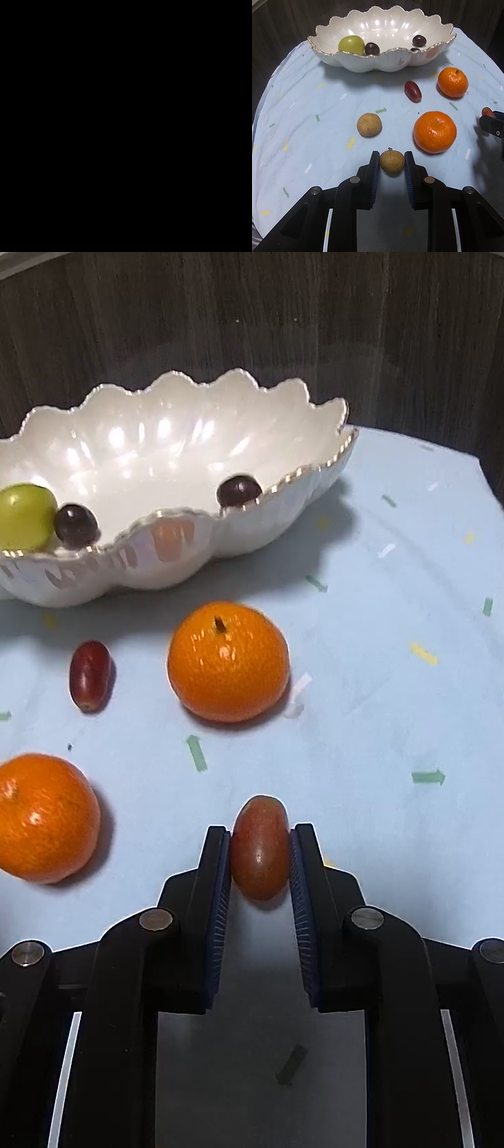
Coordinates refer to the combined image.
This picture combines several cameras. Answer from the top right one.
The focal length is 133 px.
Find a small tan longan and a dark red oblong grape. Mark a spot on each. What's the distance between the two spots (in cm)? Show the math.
Small tan longan: pixel (392, 164), depth: about 10.5 cm
Dark red oblong grape: pixel (412, 91), depth: about 17.3 cm
Difference across the image: about 8.0 cm
Depth difference = 17.3 - 10.5 = 6.8 cm
Distance = sqrt(difference across the image^2 + depth difference^2) = sqrt(8.0^2 + 6.8^2) = 10.5 cm
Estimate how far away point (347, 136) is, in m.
0.151
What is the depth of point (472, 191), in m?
0.060
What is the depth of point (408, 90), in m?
0.176
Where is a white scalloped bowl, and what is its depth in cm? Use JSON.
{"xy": [371, 65], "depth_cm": 16.0}
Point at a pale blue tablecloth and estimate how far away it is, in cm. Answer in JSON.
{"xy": [306, 108], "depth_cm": 17.2}
